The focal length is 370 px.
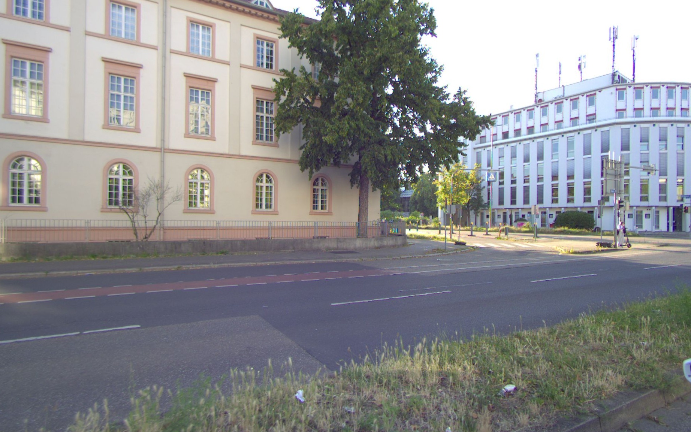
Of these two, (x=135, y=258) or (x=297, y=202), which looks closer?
(x=135, y=258)

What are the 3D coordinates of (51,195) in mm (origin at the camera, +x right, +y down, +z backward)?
(-13063, -884, -16325)

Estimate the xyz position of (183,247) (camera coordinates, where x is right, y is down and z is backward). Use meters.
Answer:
(-6.67, 1.25, -15.16)

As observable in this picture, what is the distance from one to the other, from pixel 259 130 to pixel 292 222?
17.9ft

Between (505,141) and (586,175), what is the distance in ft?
50.4

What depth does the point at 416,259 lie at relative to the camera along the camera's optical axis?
592 inches

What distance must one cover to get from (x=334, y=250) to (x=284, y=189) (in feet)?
21.0

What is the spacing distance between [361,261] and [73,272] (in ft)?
30.1

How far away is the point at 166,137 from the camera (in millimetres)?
18619

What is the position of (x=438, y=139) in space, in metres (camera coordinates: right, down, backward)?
(4.81, -3.81, -19.15)

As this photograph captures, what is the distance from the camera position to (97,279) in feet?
30.7

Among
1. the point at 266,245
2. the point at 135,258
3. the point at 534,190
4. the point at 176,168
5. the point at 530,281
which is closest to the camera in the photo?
the point at 530,281

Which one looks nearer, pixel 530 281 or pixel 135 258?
pixel 530 281

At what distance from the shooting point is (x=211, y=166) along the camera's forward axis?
19611mm

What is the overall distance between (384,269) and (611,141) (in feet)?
195

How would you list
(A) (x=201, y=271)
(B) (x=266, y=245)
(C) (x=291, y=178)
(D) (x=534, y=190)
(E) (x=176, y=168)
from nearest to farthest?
(A) (x=201, y=271), (B) (x=266, y=245), (E) (x=176, y=168), (C) (x=291, y=178), (D) (x=534, y=190)

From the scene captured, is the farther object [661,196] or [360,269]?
[661,196]

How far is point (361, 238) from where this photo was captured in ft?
63.7

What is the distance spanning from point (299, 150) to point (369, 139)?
6.35 m

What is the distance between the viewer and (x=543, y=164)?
63.1 meters

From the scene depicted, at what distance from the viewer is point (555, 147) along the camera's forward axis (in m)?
61.5

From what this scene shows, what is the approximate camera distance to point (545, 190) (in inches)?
2469

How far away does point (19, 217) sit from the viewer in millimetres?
15769
